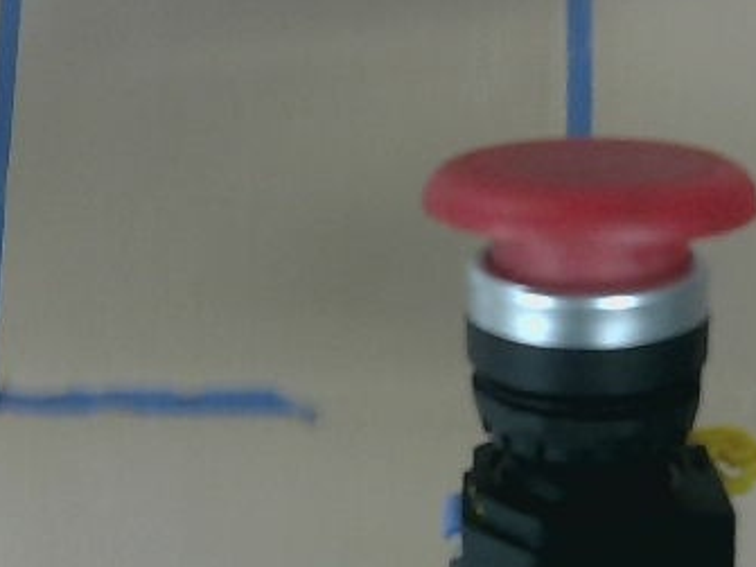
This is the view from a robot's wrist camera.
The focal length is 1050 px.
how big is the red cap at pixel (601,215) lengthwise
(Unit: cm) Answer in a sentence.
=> In the real world, the longest dimension of the red cap at pixel (601,215) is about 4 cm.
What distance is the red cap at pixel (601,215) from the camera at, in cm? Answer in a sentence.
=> The red cap at pixel (601,215) has a depth from the camera of 12 cm.
